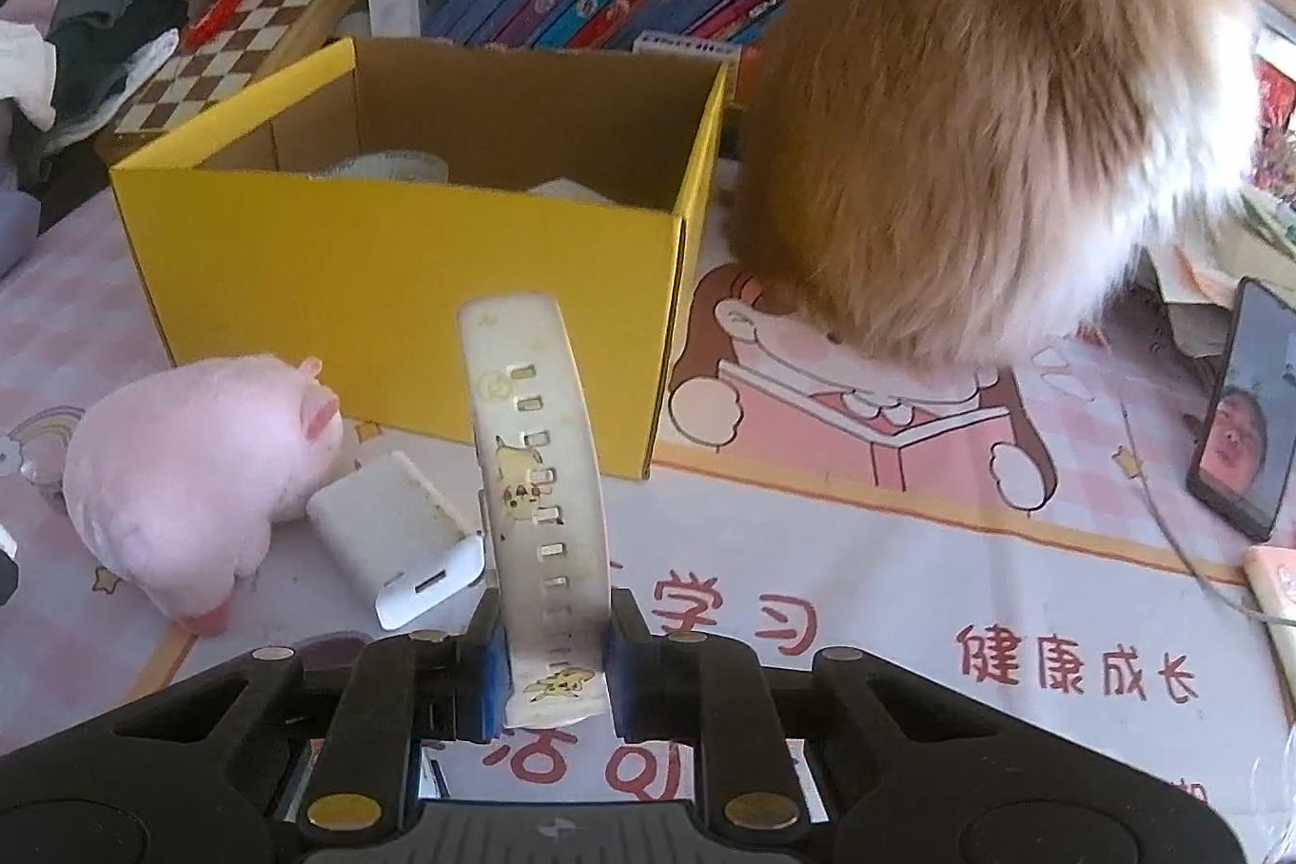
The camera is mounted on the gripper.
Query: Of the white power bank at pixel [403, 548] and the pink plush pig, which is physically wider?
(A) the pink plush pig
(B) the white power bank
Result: (A) the pink plush pig
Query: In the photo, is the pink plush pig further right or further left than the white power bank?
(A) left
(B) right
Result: (A) left
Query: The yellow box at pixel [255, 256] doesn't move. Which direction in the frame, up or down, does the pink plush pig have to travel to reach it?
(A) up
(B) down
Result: (A) up
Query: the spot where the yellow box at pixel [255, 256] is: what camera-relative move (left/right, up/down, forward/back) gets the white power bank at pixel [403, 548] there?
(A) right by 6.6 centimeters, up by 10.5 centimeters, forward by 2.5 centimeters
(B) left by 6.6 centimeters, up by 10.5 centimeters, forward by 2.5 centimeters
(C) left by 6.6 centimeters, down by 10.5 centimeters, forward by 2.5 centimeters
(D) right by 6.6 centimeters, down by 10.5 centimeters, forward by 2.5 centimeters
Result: (B) left by 6.6 centimeters, up by 10.5 centimeters, forward by 2.5 centimeters
